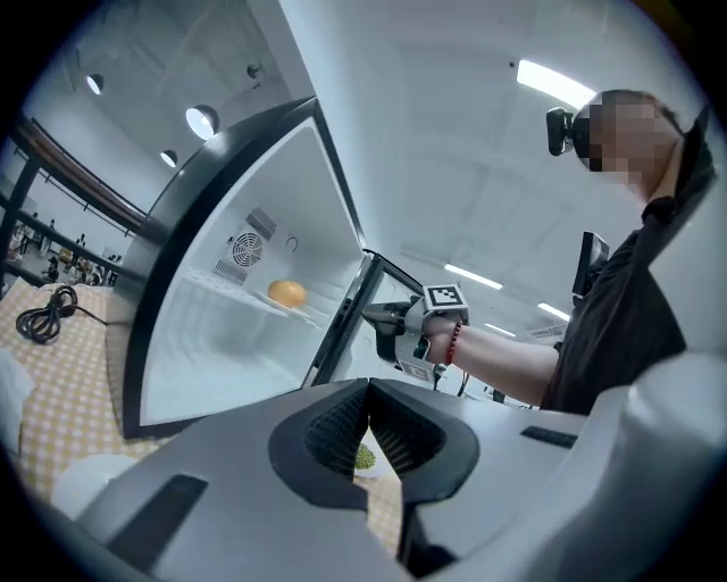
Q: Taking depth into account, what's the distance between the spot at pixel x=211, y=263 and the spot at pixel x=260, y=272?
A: Roughly 139 millimeters.
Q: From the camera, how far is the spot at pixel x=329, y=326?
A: Maybe 463 millimeters.
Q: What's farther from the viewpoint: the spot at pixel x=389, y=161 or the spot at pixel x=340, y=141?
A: My answer is the spot at pixel x=389, y=161.
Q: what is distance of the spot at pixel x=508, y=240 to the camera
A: 2768 millimeters or so.
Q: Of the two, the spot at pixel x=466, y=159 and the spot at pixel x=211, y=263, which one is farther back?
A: Looks like the spot at pixel x=466, y=159.
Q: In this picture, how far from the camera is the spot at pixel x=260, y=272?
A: Around 426 millimeters.
